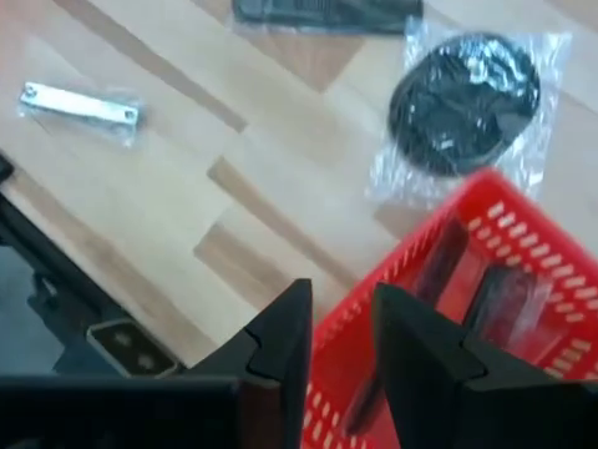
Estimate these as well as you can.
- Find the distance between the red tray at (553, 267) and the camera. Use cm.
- It's about 19.1 cm away.
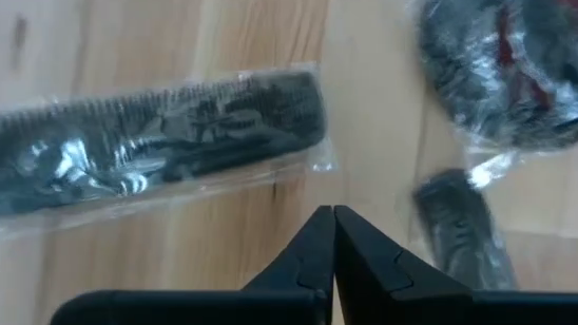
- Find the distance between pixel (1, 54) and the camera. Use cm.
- It's about 10.3 cm away.
